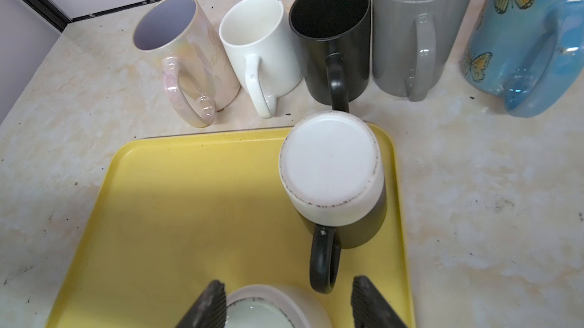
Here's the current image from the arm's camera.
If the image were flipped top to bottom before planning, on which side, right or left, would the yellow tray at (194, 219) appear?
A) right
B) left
B
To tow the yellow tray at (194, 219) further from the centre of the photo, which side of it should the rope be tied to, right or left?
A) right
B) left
B
